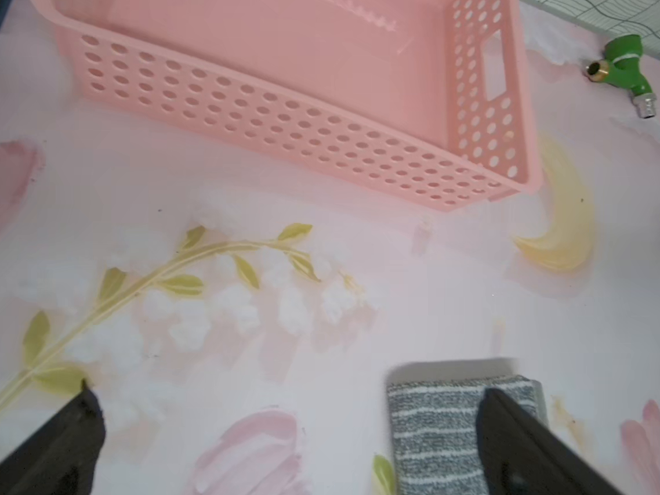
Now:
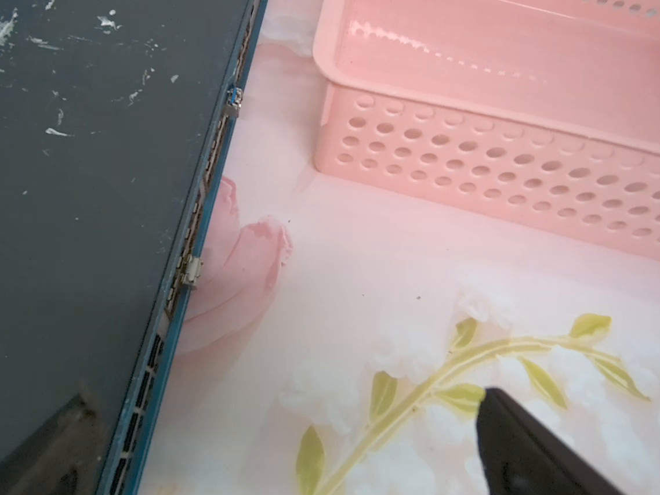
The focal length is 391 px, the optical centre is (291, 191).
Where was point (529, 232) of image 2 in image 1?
[268, 160]
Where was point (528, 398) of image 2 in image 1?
[231, 283]
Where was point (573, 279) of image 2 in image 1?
[293, 197]
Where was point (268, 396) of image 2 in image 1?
[3, 289]
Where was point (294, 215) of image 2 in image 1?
[50, 136]
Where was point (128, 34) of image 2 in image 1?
out of view
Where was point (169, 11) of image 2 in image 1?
out of view
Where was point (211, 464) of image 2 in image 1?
out of view
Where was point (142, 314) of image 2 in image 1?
out of view
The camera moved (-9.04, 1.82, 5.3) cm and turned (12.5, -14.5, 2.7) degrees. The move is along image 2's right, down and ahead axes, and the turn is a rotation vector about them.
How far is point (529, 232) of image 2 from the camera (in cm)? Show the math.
Match in image 1: (268, 160)
Lens distortion: small
Corrected for the turn = (268, 160) rotated by (-12.5, 14.5, -2.7) degrees = (369, 245)
Shift in x = 369 - 529 = -160 px
Pixels from centre = 369 - 291 = 78 px
Depth = (focal length · move right - pixels from centre · move ahead) / shift = (391 · (-9.04) - 78 · 5.3) / (-160) = (-3534.64 - 413.4) / (-160) = -3948.04 / (-160) = 24.7 cm
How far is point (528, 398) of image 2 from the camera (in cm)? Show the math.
Match in image 1: (231, 283)
Lens distortion: small, but non-square pixels can throw off triangulation
Depth ≈ 19.7 cm
